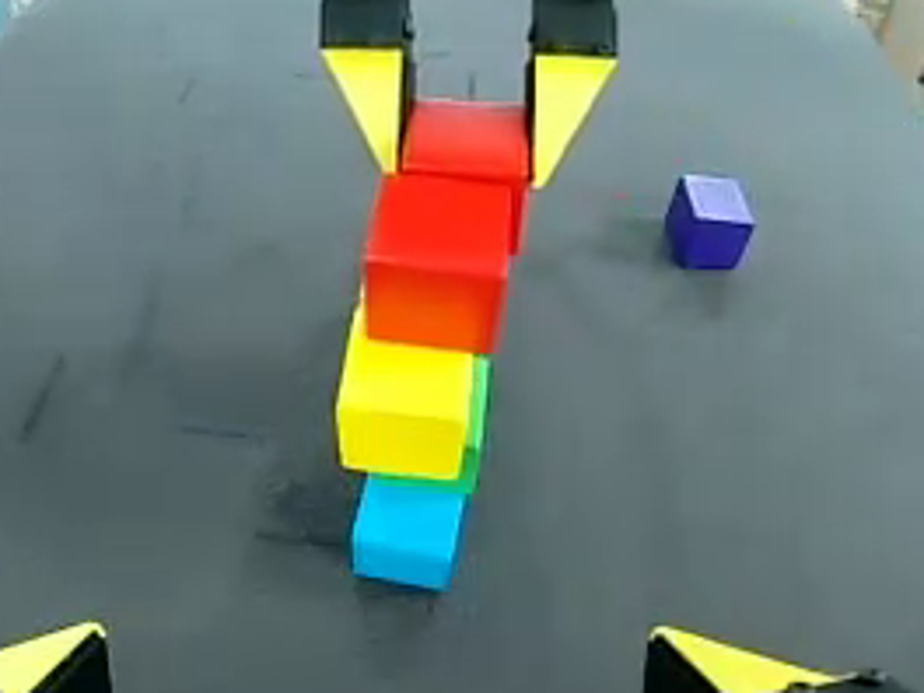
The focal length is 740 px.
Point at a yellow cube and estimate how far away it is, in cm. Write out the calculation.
Pixel: (404, 397)
Edges: (340, 384), (470, 409)
Size in pixels = √((470 - 340)² + (409 - 384)²) = 132 px
Actual size ≈ 3.1 cm
Depth = focal length · actual size / size in pixels = 740 · 3.1 / 132 = 17.4 cm
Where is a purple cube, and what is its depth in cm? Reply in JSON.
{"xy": [708, 215], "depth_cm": 29.0}
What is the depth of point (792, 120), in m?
0.389
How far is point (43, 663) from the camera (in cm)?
8.7
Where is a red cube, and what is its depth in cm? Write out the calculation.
Pixel: (460, 141)
Edges: (405, 167), (527, 179)
Size in pixels = √((527 - 405)² + (179 - 167)²) = 123 px
Actual size ≈ 3.0 cm
Depth = focal length · actual size / size in pixels = 740 · 3.0 / 123 = 18.0 cm
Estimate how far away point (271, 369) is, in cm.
28.3
